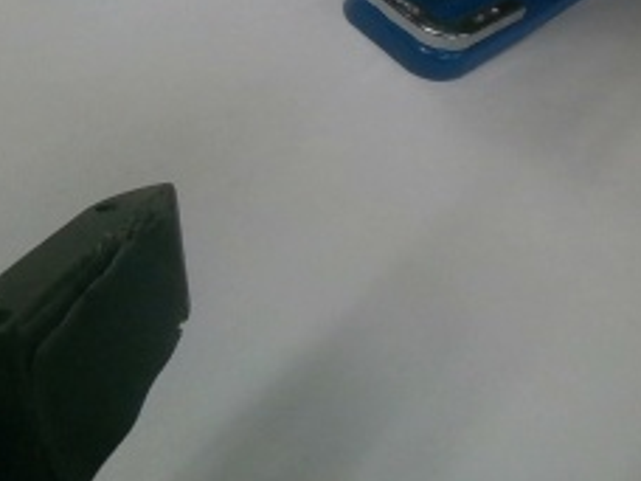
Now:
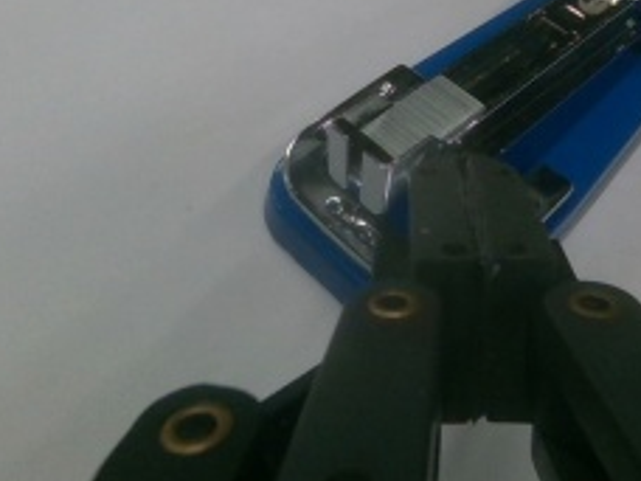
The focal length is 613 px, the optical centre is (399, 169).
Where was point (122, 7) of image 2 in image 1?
out of view
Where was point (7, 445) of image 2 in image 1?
[208, 79]
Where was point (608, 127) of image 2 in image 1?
out of view
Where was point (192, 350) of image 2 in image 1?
[304, 58]
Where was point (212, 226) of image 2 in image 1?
[312, 8]
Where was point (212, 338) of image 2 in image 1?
[315, 55]
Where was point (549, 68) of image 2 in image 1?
out of view
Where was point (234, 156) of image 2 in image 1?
out of view
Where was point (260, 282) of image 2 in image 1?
[341, 36]
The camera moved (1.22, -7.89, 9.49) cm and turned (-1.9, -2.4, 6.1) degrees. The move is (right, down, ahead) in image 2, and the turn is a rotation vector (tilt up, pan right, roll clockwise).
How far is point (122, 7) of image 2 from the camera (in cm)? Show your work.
In image 1: out of view, so can't triangulate
Depth ~ 18.2 cm
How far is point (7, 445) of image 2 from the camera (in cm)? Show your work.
In image 1: (208, 79)
Lens distortion: small
Without the rotation = (208, 79) rotated by (1.9, 2.4, -6.1) degrees = (225, 79)
Shift in y = 79 - 445 = -366 px
Pixels from centre = 79 - 169 = -90 px
Depth = (focal length * move down - pixels from centre * move ahead) / shift = (613 * (-7.89) - (-90) * 9.49) / (-366) = (-4836.57 - (-854.1)) / (-366) = -3982.47 / (-366) = 10.9 cm
